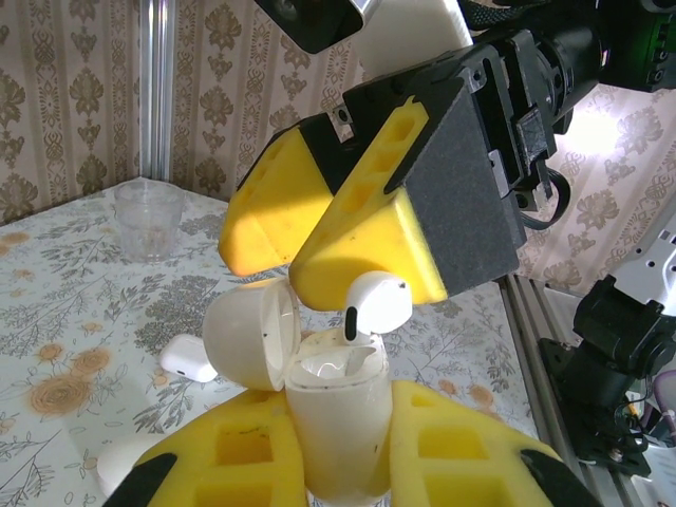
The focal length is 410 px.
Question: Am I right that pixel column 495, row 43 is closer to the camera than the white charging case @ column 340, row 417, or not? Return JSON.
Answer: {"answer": false}

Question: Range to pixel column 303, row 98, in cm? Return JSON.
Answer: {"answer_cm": 72.8}

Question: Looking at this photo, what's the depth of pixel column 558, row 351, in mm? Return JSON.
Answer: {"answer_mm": 554}

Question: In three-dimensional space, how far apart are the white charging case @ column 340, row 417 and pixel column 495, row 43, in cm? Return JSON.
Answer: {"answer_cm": 12.0}

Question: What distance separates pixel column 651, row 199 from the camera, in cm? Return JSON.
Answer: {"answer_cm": 67.4}

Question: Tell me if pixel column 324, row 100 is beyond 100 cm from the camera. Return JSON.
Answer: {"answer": false}

